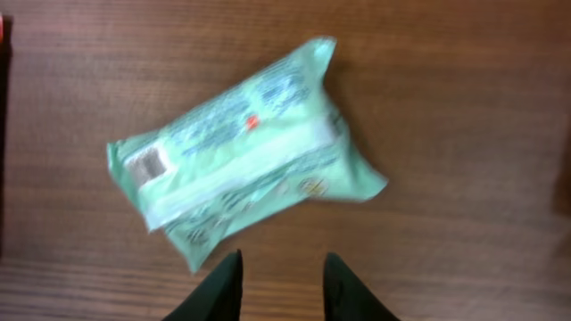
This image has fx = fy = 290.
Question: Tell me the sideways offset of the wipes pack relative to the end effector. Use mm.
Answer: Left by 12 mm.

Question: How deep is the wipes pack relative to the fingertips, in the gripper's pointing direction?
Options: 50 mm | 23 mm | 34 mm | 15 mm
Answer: 50 mm

